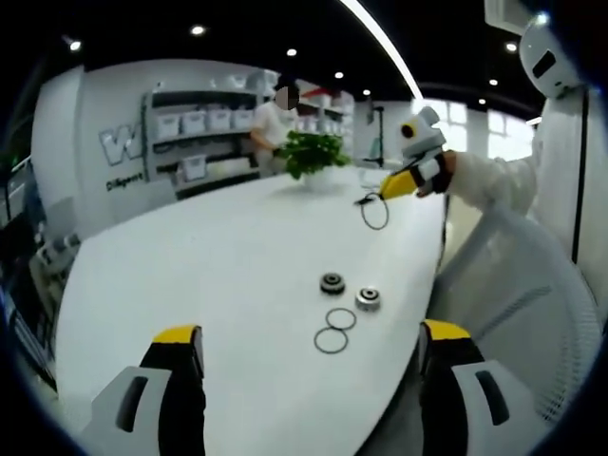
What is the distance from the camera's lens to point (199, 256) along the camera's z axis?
0.438m

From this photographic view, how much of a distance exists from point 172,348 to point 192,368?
1.6cm

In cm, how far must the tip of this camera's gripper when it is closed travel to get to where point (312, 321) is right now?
16.9

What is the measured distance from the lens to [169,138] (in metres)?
1.521

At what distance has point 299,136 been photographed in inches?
35.84

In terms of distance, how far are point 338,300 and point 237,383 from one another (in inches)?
7.80

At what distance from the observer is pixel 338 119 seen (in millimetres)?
3866

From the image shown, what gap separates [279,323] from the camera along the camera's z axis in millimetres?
267

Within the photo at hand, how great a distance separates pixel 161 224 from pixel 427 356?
862 mm

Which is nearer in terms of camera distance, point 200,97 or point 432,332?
point 432,332

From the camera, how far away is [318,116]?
3.323 metres

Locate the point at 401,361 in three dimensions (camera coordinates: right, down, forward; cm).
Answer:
(11.6, 16.1, 19.4)

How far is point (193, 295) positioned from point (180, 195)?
2514 mm

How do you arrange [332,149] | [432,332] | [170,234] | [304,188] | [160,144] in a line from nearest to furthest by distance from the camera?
[432,332]
[170,234]
[332,149]
[304,188]
[160,144]

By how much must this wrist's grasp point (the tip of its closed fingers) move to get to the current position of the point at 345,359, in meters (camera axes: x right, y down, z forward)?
(0.042, 0.097, 0.094)

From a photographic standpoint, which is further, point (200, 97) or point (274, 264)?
point (200, 97)

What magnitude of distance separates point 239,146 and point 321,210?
2.633 metres

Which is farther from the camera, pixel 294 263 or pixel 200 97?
pixel 200 97

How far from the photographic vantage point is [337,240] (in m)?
0.501

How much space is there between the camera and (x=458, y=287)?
0.271 m

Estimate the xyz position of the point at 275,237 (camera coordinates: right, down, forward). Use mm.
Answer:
(-83, 14, 522)

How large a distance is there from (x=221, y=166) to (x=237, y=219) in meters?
2.079

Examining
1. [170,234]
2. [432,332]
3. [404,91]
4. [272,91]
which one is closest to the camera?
[432,332]

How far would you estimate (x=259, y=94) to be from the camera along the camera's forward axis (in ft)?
7.049

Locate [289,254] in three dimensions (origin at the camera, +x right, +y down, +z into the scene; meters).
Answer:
(-0.041, 0.048, 0.446)

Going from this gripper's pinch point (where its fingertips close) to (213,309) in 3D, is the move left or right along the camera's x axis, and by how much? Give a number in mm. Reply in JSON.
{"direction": "left", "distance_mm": 156}

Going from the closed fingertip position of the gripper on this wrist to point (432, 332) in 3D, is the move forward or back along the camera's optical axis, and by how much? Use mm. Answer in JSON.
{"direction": "back", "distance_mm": 33}
